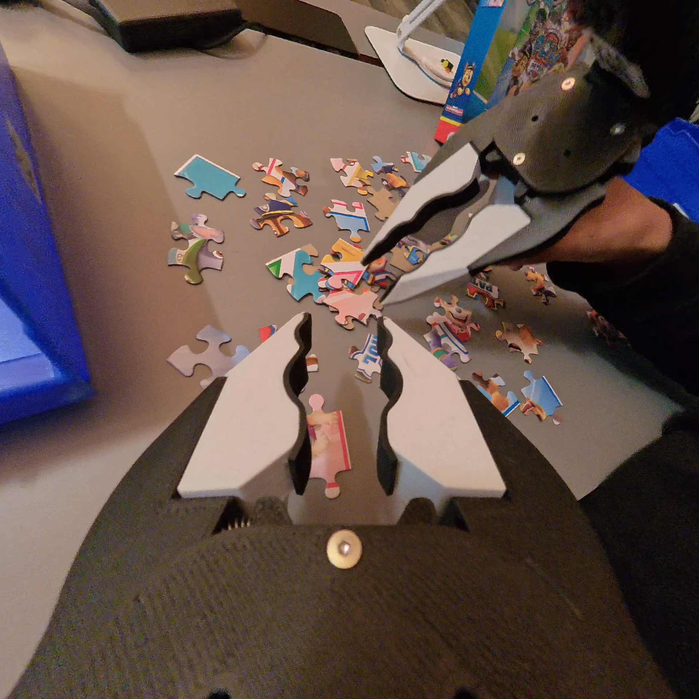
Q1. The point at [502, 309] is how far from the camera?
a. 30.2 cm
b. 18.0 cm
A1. a. 30.2 cm

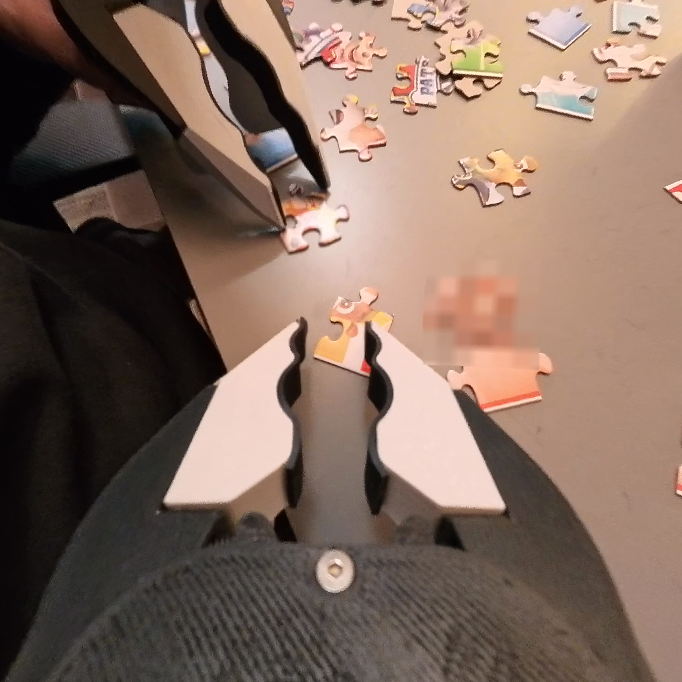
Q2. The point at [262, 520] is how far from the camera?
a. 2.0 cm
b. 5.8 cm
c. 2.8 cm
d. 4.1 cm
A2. b. 5.8 cm

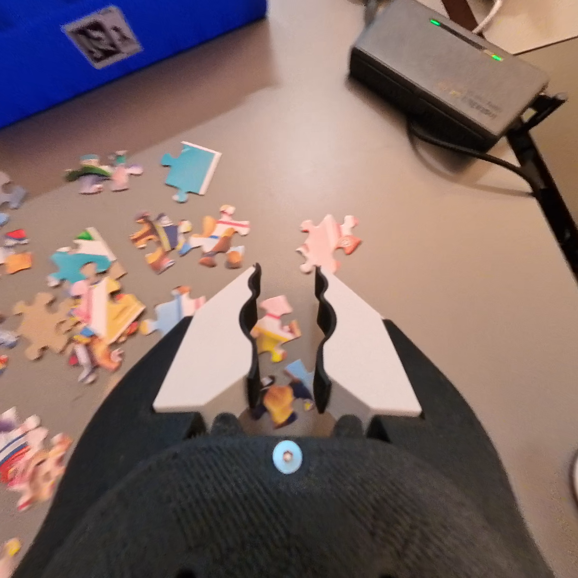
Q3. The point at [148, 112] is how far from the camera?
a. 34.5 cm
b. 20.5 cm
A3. b. 20.5 cm

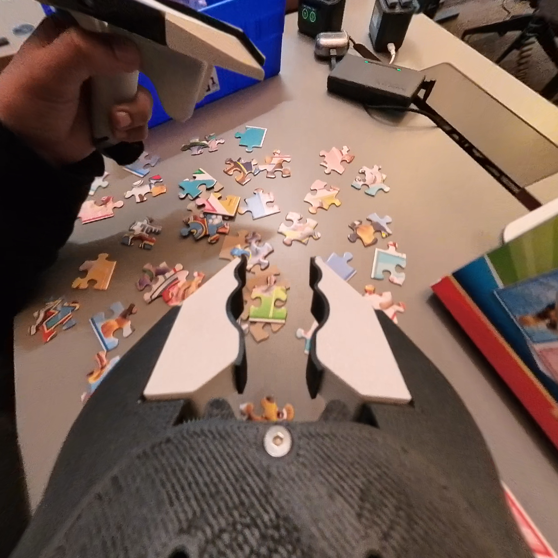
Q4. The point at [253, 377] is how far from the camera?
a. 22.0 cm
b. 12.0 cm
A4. a. 22.0 cm

